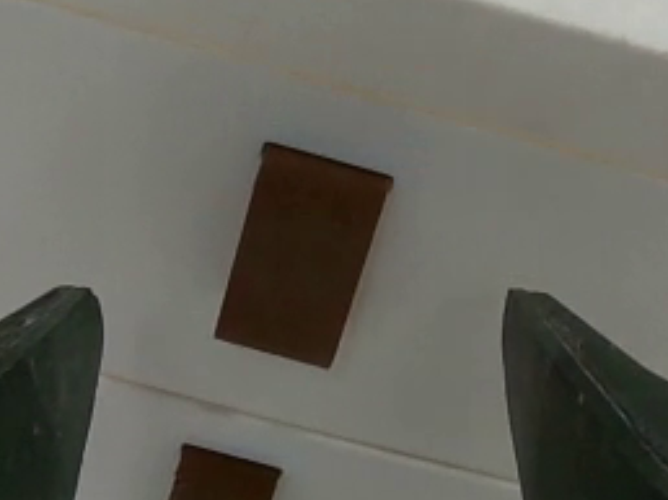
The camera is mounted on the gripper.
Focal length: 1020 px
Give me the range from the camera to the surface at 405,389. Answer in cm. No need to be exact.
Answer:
Close to 19 centimetres.
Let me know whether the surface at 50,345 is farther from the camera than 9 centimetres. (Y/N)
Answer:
Y
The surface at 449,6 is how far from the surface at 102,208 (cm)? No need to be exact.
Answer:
Close to 7 centimetres.
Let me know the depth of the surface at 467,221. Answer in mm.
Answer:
The surface at 467,221 sits about 160 millimetres away.
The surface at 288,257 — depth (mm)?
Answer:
I'd say 166 millimetres.
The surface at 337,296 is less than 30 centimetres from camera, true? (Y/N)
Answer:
Y
